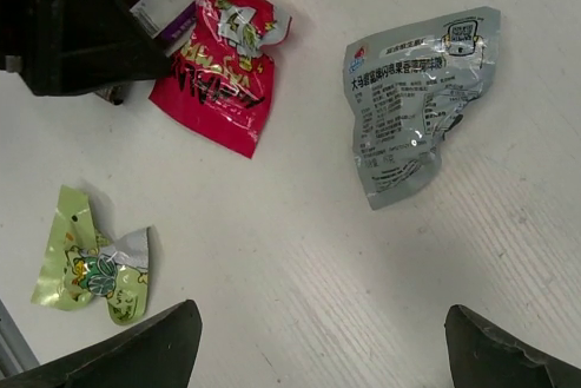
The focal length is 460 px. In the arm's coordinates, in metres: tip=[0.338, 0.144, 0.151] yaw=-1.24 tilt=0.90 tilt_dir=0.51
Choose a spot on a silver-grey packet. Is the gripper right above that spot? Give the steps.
Silver-grey packet: pixel (413, 77)
Going straight down, the gripper lands at: (378, 290)
Error right in the picture: about 0.021 m
Error up in the picture: about 0.117 m
Picture right, in the arm's axes = (cos(yaw), sin(yaw)) = (cos(-1.24), sin(-1.24)) = (0.325, -0.946)
Picture up, in the arm's axes = (-sin(yaw), cos(yaw)) = (0.946, 0.325)
Move = error right * picture right + error up * picture up = 0.021 * (0.325, -0.946) + 0.117 * (0.946, 0.325) = (0.118, 0.018) m
Goal = tip + move = (0.338, 0.144) + (0.118, 0.018) = (0.456, 0.162) m
Distance to move = sqrt(0.118^2 + 0.018^2) = 0.119 m
Lined up (within 0.02 m)? 0.119 >= 0.02, so no
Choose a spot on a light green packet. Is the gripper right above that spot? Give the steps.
Light green packet: pixel (85, 265)
Going straight down, the gripper lands at: (378, 290)
Error right in the picture: about -0.185 m
Error up in the picture: about 0.014 m
Picture right, in the arm's axes = (cos(yaw), sin(yaw)) = (cos(-1.24), sin(-1.24)) = (0.325, -0.946)
Picture up, in the arm's axes = (-sin(yaw), cos(yaw)) = (0.946, 0.325)
Move = error right * picture right + error up * picture up = -0.185 * (0.325, -0.946) + 0.014 * (0.946, 0.325) = (-0.047, 0.180) m
Goal = tip + move = (0.338, 0.144) + (-0.047, 0.180) = (0.291, 0.324) m
Distance to move = sqrt((-0.047)^2 + 0.180^2) = 0.186 m
Lined up (within 0.02 m)? 0.186 >= 0.02, so no
